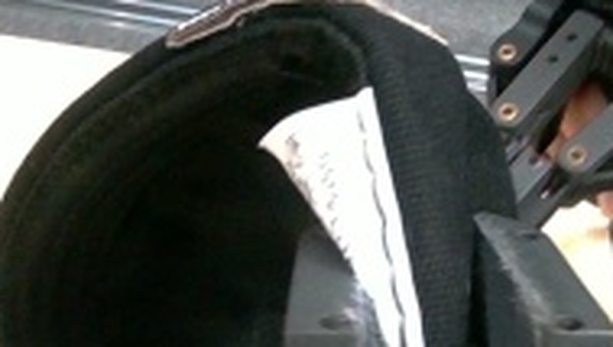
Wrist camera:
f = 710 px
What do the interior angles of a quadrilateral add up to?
The interior angles of a quadrilateral add up to 360 degrees.

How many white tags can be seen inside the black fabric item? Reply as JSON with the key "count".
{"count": 1}

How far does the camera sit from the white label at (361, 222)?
90 mm

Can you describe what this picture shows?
A close-up of a black fabric item that looks like a hat, with a white tag inside, held near dark gripper parts.

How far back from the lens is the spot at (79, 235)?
140 mm

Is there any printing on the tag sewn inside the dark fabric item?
Yes, the tag has some small, blurry print on it.

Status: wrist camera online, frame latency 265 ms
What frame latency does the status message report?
265 ms

